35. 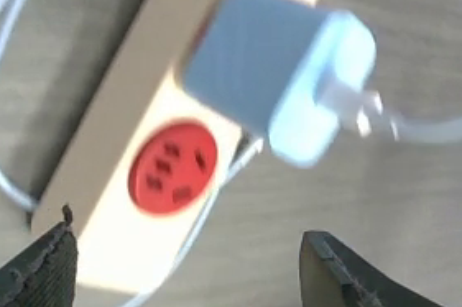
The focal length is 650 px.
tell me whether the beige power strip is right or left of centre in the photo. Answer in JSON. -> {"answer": "left"}
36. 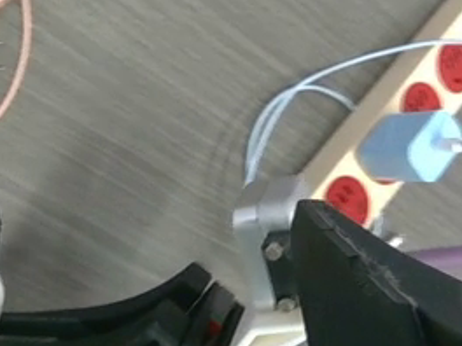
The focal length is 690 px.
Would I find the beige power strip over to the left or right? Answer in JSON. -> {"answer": "right"}
